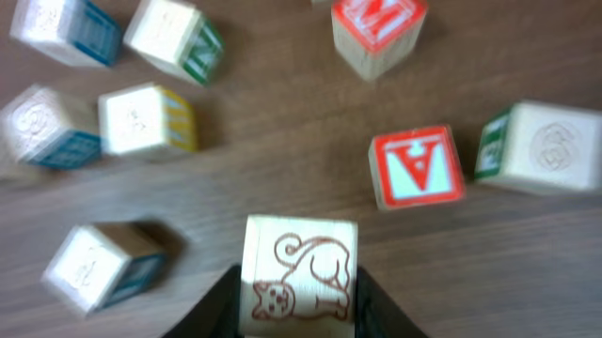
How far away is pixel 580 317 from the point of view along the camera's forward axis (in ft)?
0.424

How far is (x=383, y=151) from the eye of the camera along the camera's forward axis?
0.406 feet

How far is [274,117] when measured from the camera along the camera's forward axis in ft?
0.547

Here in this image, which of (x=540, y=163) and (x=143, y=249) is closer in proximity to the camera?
(x=540, y=163)

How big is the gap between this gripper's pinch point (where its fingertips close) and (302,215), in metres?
0.062

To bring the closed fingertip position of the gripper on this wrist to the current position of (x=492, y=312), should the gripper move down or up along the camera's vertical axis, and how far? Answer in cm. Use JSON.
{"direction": "down", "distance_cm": 3.0}

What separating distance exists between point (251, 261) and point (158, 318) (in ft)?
0.383

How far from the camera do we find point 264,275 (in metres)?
0.077

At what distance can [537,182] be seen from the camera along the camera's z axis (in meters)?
0.117

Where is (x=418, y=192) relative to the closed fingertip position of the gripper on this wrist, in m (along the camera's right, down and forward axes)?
(0.047, -0.025, 0.025)

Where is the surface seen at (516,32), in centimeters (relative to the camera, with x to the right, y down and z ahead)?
(11.0, -6.8, 15.2)

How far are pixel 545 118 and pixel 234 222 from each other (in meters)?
0.144

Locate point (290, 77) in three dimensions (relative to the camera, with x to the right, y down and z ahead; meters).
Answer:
(-0.004, -0.050, 0.169)

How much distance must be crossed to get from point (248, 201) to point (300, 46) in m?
0.091

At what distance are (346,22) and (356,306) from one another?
0.380 ft

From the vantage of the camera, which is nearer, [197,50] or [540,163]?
[540,163]

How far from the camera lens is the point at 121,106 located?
14.8 cm

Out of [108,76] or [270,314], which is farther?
[108,76]

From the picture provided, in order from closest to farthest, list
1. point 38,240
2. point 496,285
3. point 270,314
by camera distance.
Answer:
1. point 270,314
2. point 496,285
3. point 38,240

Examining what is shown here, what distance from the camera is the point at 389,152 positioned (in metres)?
0.123

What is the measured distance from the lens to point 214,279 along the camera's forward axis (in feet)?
0.520

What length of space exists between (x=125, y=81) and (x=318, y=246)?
17.2 centimetres

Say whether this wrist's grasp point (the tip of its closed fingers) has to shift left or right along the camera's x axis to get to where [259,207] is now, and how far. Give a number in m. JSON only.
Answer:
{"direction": "left", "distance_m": 0.020}

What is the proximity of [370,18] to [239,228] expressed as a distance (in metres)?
0.119

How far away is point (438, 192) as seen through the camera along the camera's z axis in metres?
0.118

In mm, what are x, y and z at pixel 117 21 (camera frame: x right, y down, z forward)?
(-117, -95, 195)

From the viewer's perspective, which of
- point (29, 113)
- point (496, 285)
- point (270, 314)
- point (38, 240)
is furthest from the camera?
point (38, 240)
